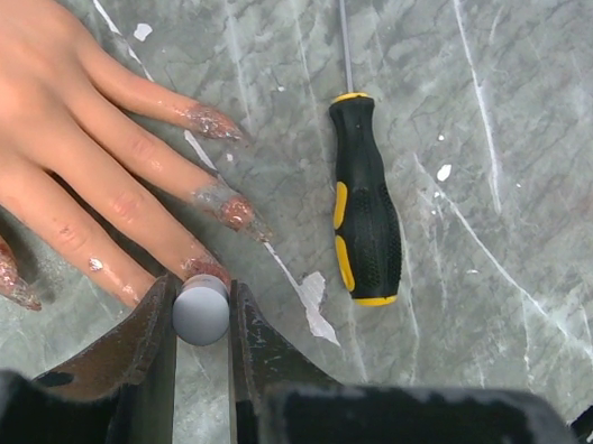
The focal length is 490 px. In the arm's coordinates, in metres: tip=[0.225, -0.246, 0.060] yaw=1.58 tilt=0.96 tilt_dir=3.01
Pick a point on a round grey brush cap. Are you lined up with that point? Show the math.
Round grey brush cap: pixel (200, 306)
Spot straight below the gripper: (208, 290)
Offset right in the image ≈ -0.005 m
Offset up in the image ≈ -0.003 m
Image right, in the arm's axes = (cos(yaw), sin(yaw)) = (cos(1.58), sin(1.58)) = (-0.009, 1.000)
Image up, in the arm's axes = (-sin(yaw), cos(yaw)) = (-1.000, -0.009)
Move = offset right · image right + offset up · image up = -0.005 · (-0.009, 1.000) + (-0.003) · (-1.000, -0.009) = (0.003, -0.005) m
Goal = tip + move = (0.225, -0.246) + (0.003, -0.005) = (0.228, -0.251) m
Distance to move = √(0.003² + (-0.005)²) = 0.006 m
Lined up (within 0.02 m)? 0.006 < 0.02, so yes
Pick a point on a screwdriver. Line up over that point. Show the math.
Screwdriver: pixel (366, 216)
Spot straight below the gripper: (208, 290)
Offset right in the image ≈ 0.064 m
Offset up in the image ≈ 0.026 m
Image right, in the arm's axes = (cos(yaw), sin(yaw)) = (cos(1.58), sin(1.58)) = (-0.009, 1.000)
Image up, in the arm's axes = (-sin(yaw), cos(yaw)) = (-1.000, -0.009)
Move = offset right · image right + offset up · image up = 0.064 · (-0.009, 1.000) + 0.026 · (-1.000, -0.009) = (-0.027, 0.064) m
Goal = tip + move = (0.225, -0.246) + (-0.027, 0.064) = (0.198, -0.182) m
Distance to move = √((-0.027)² + 0.064²) = 0.069 m
Lined up before the move (within 0.02 m)? 0.069 ≥ 0.02, so no
